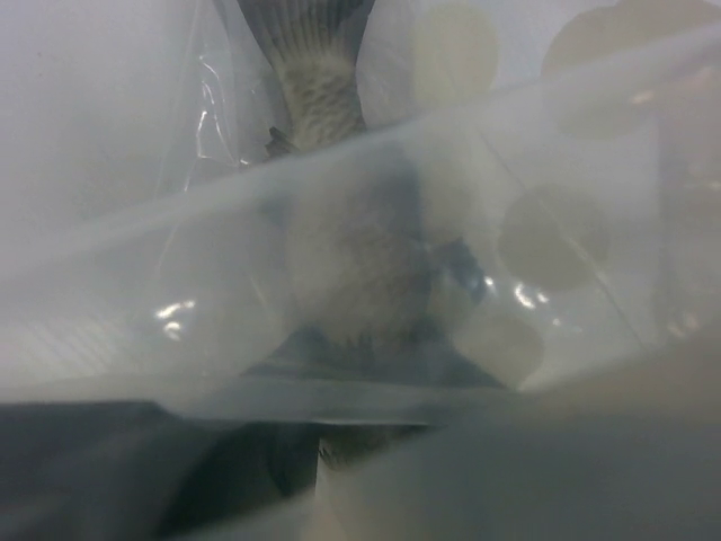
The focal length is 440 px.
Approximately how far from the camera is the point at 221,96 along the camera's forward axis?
13.2 cm

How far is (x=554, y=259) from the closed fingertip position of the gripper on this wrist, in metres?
0.079

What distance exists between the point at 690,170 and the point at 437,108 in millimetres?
107

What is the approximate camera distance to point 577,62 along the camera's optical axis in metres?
0.155

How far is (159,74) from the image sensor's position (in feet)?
0.417

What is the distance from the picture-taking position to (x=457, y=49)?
0.144 m

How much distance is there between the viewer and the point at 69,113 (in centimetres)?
12.5

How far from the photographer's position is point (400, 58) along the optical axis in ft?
0.468

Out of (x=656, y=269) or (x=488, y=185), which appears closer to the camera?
(x=488, y=185)

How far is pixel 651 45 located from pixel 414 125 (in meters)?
0.095

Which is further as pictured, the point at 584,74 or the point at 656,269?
the point at 656,269

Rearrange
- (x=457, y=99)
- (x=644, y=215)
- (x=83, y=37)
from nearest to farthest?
1. (x=83, y=37)
2. (x=457, y=99)
3. (x=644, y=215)

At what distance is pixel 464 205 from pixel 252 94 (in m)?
0.079

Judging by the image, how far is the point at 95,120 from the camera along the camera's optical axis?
126 mm

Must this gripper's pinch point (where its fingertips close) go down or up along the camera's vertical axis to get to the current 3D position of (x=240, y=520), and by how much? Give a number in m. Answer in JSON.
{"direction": "down", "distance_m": 0.017}

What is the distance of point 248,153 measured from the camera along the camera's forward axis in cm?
13.6

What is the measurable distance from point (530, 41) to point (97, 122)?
14.0 centimetres

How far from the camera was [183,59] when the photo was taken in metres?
0.127

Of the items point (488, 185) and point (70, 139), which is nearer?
point (70, 139)

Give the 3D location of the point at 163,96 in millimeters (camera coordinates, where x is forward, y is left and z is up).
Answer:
(128, 60, 51)

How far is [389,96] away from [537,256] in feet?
0.268

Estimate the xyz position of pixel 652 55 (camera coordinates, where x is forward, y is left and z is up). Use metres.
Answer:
(0.160, -0.106, 0.079)

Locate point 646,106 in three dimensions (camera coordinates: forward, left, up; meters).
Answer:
(0.166, -0.106, 0.063)

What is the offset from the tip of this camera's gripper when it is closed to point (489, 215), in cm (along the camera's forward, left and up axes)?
(1.1, -4.4, 3.9)

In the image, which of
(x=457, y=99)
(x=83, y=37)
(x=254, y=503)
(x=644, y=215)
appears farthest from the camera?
(x=644, y=215)

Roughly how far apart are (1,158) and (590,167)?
19.5 cm

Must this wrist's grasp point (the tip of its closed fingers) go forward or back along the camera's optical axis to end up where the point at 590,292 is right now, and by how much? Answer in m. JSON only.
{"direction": "forward", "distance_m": 0.029}
